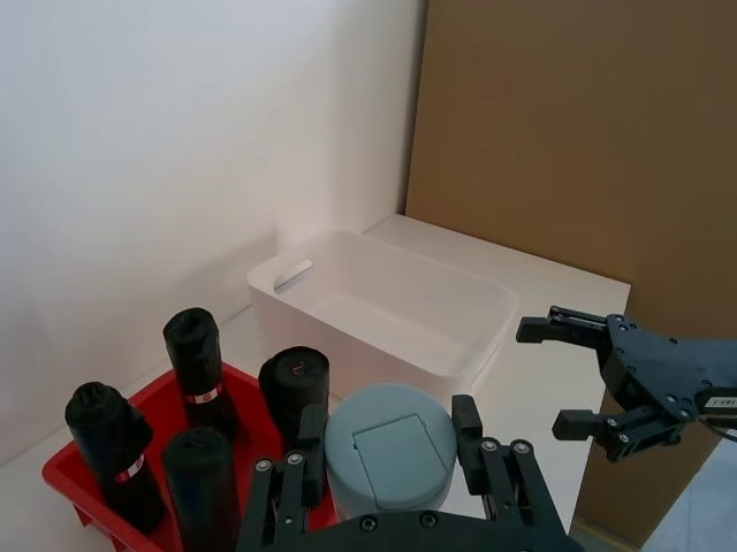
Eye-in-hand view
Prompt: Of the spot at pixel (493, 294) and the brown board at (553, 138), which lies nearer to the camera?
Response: the spot at pixel (493, 294)

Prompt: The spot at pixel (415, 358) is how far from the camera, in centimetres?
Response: roughly 61.5 centimetres

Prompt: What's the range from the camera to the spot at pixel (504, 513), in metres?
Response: roughly 0.137 metres

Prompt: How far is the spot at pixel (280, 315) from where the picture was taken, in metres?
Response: roughly 0.529 metres

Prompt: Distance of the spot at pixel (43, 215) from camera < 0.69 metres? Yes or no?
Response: yes

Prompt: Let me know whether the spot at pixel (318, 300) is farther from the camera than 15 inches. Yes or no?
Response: yes

